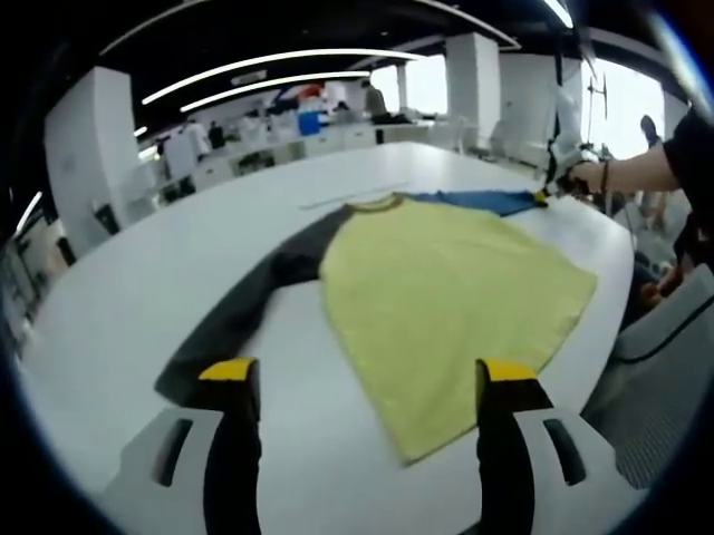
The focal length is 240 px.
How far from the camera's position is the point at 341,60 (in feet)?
14.103

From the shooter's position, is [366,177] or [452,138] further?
[452,138]

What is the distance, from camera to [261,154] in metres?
4.163

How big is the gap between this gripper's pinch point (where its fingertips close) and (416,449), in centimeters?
10.1

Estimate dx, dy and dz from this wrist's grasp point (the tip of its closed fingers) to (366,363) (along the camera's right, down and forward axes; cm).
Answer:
(0.3, 4.3, 8.2)

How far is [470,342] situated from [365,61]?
666.7 cm

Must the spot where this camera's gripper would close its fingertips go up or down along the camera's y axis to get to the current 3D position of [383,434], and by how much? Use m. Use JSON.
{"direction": "down", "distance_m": 0.084}

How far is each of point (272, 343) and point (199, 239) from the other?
0.392 metres

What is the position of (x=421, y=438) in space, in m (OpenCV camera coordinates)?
(0.043, 0.137, 0.143)

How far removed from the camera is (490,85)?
9.564 feet

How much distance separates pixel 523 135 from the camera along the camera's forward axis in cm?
322.6

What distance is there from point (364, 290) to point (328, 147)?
2.295 m

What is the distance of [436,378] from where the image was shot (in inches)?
7.32

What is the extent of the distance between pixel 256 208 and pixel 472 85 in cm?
444.8

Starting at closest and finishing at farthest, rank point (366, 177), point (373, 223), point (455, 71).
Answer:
point (373, 223) < point (366, 177) < point (455, 71)

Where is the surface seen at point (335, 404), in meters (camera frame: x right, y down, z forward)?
(-0.026, 0.120, 0.175)

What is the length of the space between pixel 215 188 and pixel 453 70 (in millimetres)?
4712

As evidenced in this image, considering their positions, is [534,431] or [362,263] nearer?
[534,431]

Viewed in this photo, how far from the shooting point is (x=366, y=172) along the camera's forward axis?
708mm

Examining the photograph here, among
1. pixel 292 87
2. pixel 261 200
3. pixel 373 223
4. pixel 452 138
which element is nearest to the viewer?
pixel 373 223

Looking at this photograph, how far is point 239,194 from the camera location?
68.7 cm

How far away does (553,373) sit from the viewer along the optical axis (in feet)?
0.524

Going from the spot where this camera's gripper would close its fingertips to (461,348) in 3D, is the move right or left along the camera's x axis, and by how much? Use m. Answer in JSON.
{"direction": "right", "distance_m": 0.096}

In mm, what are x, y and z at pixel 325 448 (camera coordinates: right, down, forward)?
(-32, 145, 141)

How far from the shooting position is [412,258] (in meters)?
0.326

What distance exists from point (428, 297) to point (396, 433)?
0.519 feet

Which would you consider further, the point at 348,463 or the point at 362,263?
the point at 362,263
